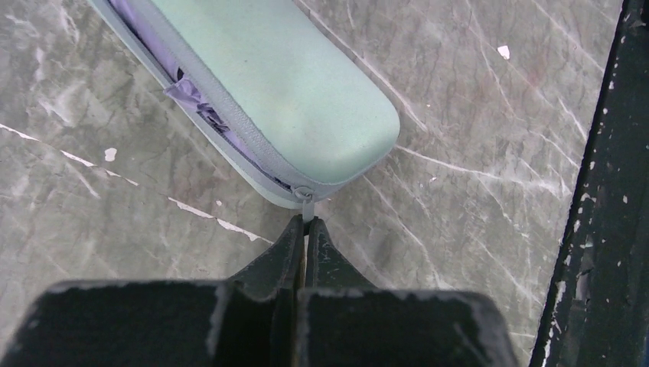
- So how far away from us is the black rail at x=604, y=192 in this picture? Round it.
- about 8 in
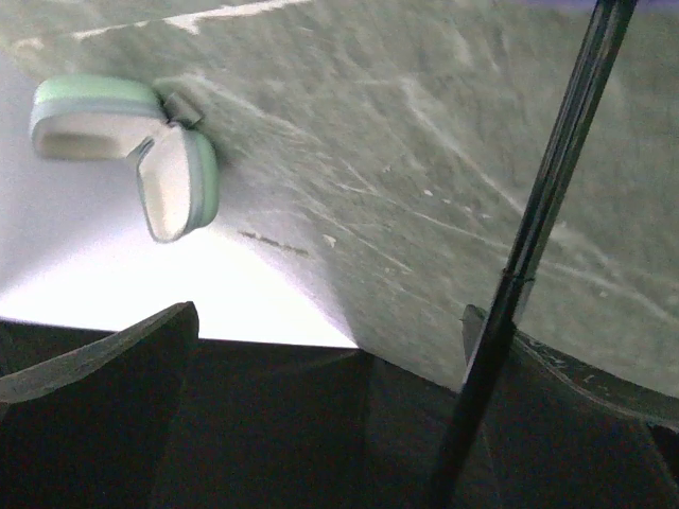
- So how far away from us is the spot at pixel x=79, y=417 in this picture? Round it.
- about 3 in
